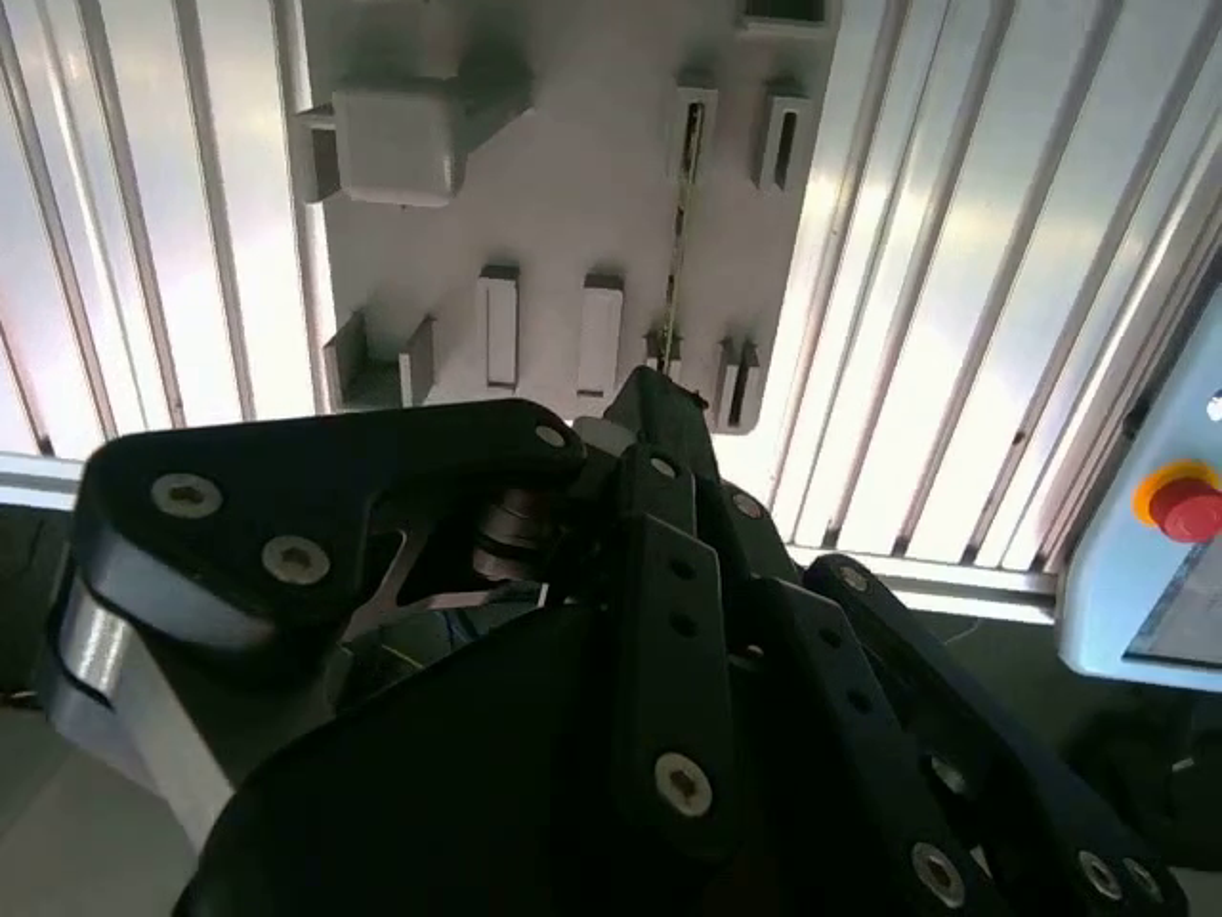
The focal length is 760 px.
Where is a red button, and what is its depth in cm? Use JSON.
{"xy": [1186, 507], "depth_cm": 33.5}
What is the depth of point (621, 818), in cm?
6.1
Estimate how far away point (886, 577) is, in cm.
43.2
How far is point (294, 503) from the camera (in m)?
0.081
